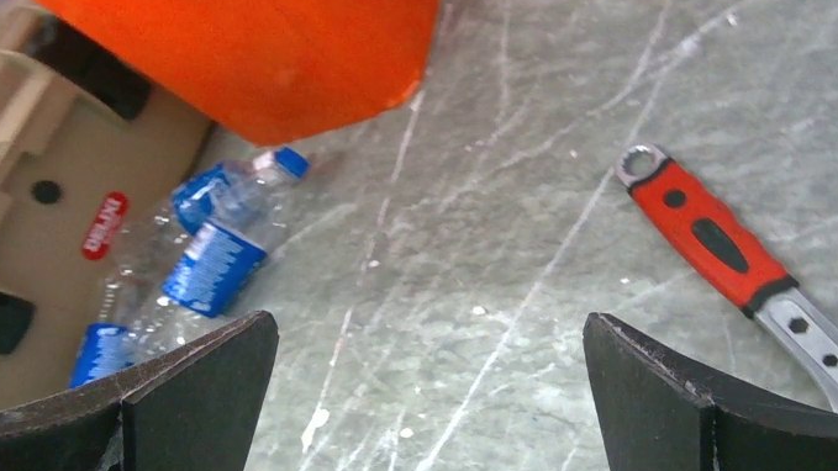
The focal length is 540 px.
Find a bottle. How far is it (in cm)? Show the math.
Position in the image: (235, 241)
Edges: (182, 254), (239, 291)
Size in pixels = √((239 - 182)² + (291 - 254)²) = 68 px
Actual size ≈ 5.8 cm
Depth = focal length · actual size / size in pixels = 540 · 5.8 / 68 = 46.1 cm
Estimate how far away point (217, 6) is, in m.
0.413
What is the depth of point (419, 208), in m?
0.439
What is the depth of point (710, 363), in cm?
28.2
